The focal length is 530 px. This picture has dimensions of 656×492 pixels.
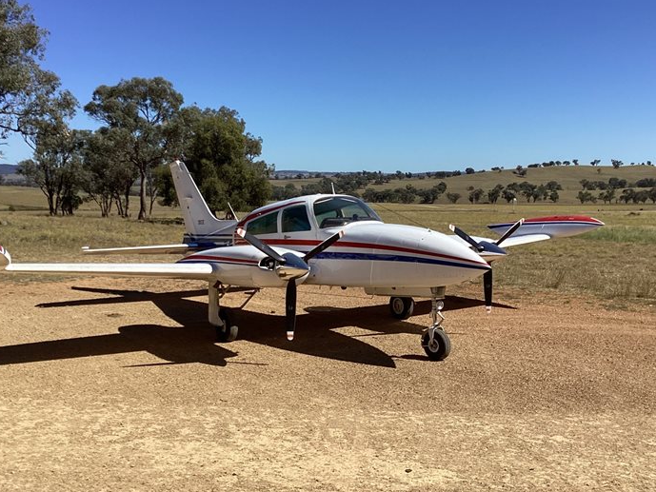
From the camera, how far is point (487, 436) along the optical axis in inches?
246

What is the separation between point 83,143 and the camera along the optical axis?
6246 cm

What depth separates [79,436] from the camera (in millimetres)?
6201

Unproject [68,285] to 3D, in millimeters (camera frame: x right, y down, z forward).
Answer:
(-8786, 1319, 17455)

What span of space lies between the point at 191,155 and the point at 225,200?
6158 millimetres

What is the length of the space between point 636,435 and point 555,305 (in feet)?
26.9

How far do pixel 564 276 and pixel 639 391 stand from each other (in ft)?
39.4

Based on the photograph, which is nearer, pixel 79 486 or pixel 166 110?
pixel 79 486

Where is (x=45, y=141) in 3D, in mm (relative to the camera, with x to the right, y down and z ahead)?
(-16767, -6210, 30636)

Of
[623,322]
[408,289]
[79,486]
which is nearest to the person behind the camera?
[79,486]

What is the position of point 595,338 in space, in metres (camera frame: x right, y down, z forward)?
(5.30, 1.83, 10.64)

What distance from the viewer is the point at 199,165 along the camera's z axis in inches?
1849

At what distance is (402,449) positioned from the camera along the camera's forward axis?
19.3 ft

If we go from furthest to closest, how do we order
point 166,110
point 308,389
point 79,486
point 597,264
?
point 166,110
point 597,264
point 308,389
point 79,486

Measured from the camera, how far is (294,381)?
27.4ft

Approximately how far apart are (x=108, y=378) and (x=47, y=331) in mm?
3931

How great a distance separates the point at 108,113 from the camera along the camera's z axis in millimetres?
54039

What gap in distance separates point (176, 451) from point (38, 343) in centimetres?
634

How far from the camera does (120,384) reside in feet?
26.8

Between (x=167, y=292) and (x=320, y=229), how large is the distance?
7.84 meters

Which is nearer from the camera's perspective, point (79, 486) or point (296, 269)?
point (79, 486)

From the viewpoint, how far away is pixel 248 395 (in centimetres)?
771

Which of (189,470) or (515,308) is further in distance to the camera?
(515,308)
